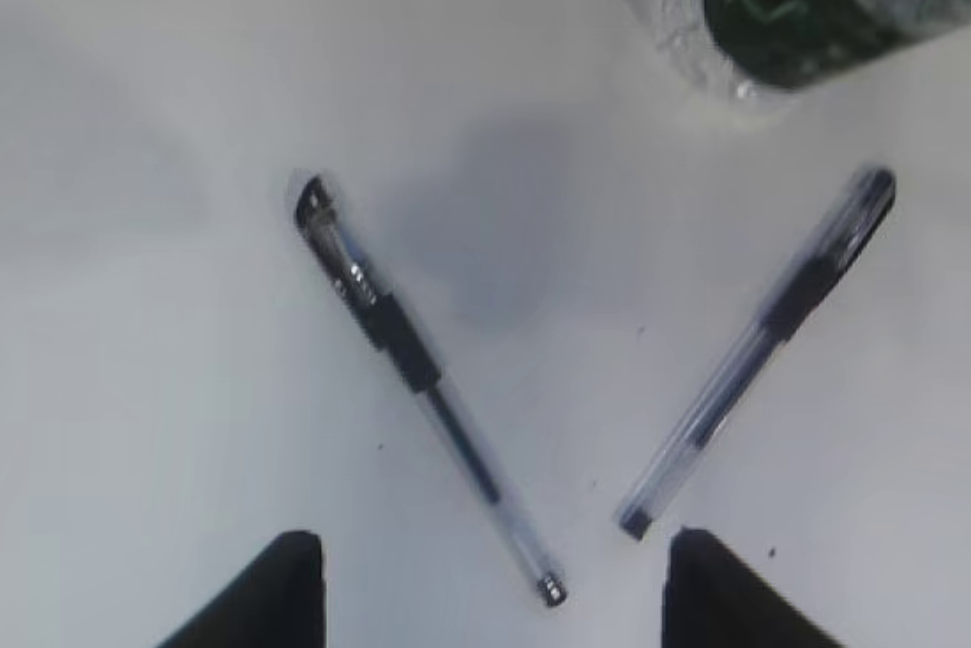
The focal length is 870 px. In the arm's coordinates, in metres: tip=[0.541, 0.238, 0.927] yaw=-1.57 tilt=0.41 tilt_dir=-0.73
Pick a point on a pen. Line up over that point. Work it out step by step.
Pen: at (846, 230)
Where the gripper would land: (352, 437)
Error right in the picture ≈ 0.168 m
Error up in the picture ≈ 0.067 m
Picture right, in the arm's axes = (cos(yaw), sin(yaw)) = (cos(-1.57), sin(-1.57)) = (0.001, -1.000)
Picture up, in the arm's axes = (-sin(yaw), cos(yaw)) = (1.000, 0.001)
Move = error right · picture right + error up · picture up = 0.168 · (0.001, -1.000) + 0.067 · (1.000, 0.001) = (0.067, -0.168) m
Target = tip + move = (0.541, 0.238) + (0.067, -0.168) = (0.608, 0.070) m
Distance to move = √(0.067² + (-0.168)²) = 0.181 m
Lined up before the move (within 0.02 m)? 0.181 ≥ 0.02, so no
